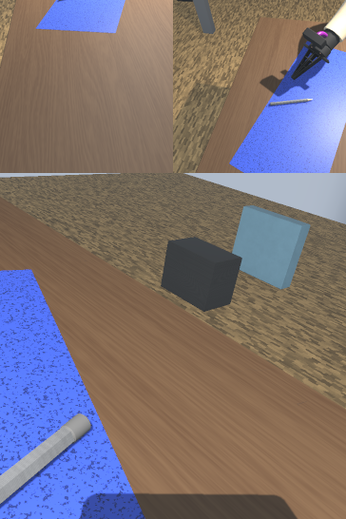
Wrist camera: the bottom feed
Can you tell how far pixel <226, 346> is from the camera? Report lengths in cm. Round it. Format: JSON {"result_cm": 32}
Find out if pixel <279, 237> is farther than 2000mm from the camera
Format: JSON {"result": true}
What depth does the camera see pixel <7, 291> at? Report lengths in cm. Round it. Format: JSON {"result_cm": 33}
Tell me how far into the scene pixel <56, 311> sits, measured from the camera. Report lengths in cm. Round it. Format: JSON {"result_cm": 32}
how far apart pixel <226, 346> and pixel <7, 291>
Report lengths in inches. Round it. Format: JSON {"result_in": 7}
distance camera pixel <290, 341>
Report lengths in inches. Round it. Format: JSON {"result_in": 88}
